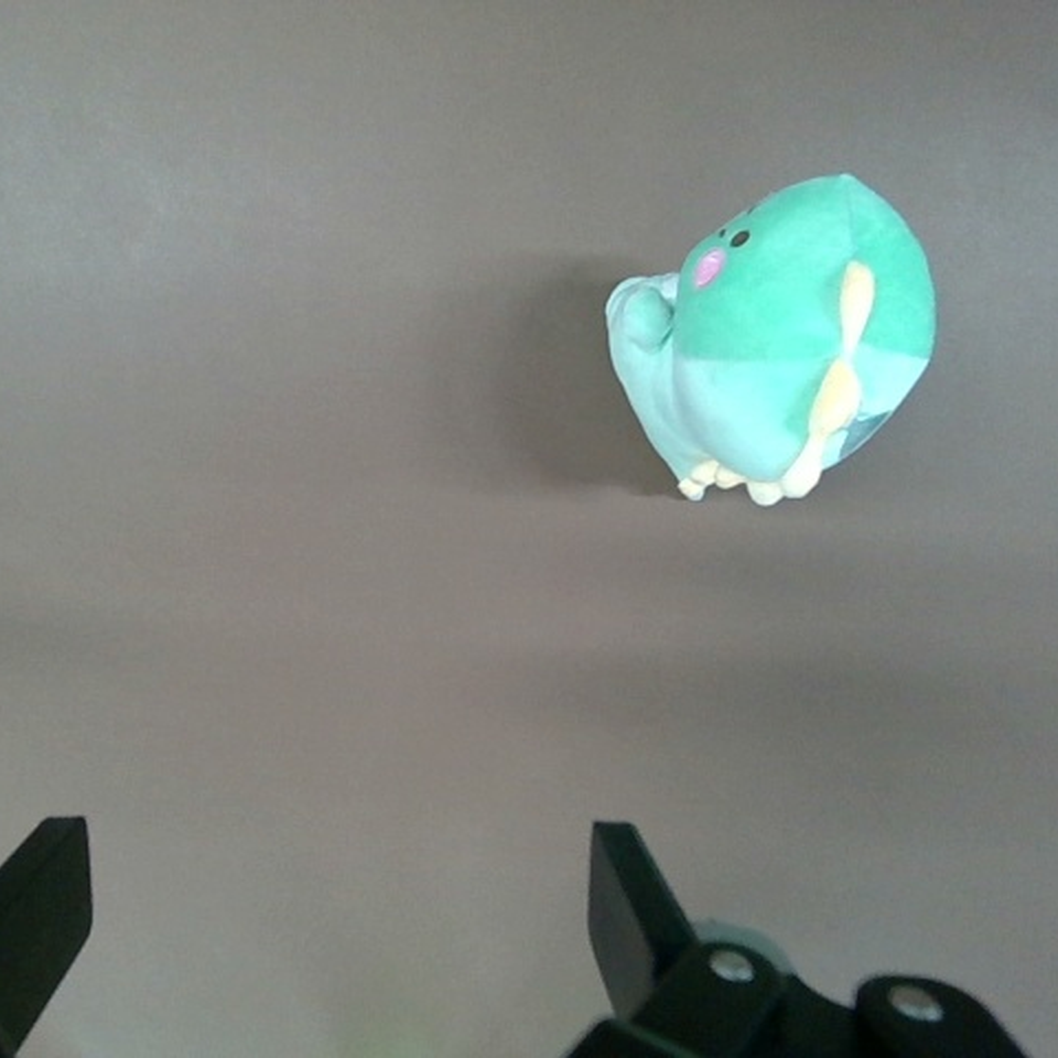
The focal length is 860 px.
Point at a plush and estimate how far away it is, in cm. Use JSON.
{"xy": [763, 358], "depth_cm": 34.6}
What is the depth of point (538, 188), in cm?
49.5
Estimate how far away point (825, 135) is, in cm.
48.1
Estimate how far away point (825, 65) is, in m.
0.473
